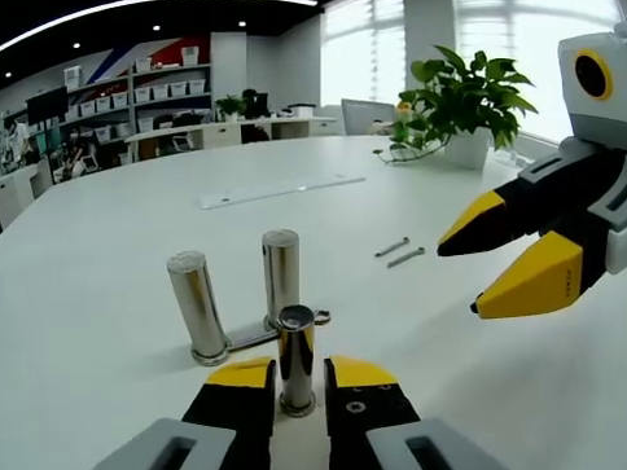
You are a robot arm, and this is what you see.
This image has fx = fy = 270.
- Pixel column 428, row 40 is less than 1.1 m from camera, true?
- No.
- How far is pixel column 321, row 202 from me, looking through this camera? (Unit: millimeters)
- 377 mm.
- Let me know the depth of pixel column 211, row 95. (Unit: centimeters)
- Somewhere near 437.0 cm.
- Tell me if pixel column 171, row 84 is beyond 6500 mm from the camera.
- No.
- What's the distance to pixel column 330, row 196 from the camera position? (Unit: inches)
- Depth: 15.9 in.
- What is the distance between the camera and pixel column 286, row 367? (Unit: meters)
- It's about 0.100 m away.
